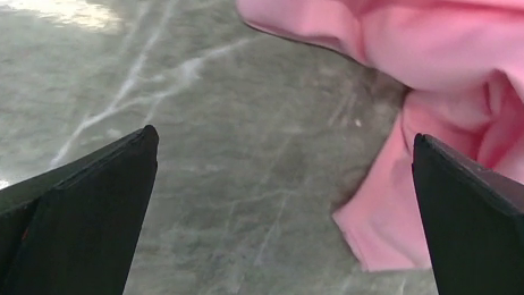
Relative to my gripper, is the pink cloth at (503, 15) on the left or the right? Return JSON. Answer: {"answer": "right"}
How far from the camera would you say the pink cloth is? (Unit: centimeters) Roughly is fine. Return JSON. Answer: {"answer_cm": 24}
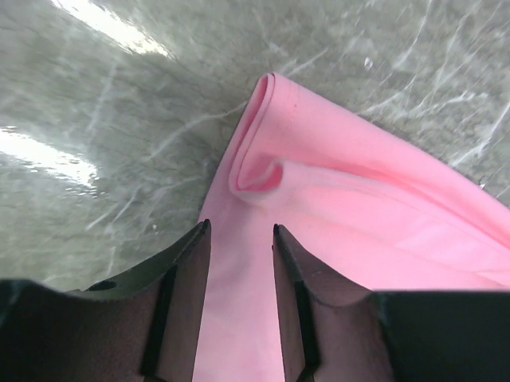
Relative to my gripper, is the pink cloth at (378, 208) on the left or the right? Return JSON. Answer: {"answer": "right"}
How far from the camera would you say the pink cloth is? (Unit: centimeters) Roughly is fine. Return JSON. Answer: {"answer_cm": 24}
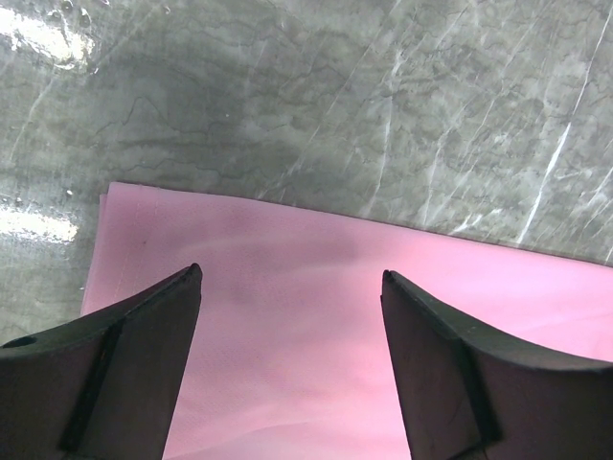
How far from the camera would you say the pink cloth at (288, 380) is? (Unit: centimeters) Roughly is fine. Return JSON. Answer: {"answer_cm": 21}
